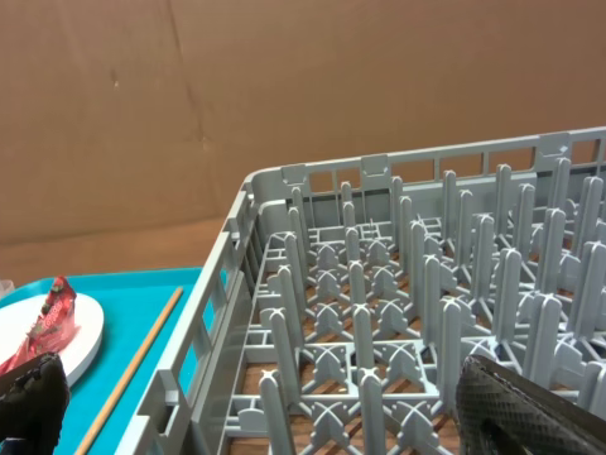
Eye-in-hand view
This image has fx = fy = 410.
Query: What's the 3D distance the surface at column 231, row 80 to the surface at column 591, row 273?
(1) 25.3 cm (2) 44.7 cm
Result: (2)
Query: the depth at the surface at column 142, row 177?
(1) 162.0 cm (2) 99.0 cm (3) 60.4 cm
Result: (3)
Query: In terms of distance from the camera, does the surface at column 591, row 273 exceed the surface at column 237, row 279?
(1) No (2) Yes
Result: (1)
